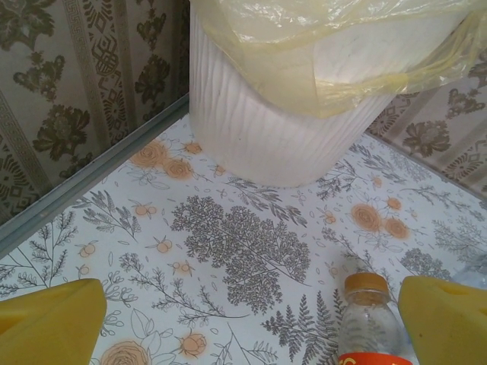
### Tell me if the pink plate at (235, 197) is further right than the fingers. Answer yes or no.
Not found.

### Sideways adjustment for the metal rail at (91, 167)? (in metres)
0.189 metres left.

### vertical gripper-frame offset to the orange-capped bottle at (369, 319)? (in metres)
0.151 metres down.

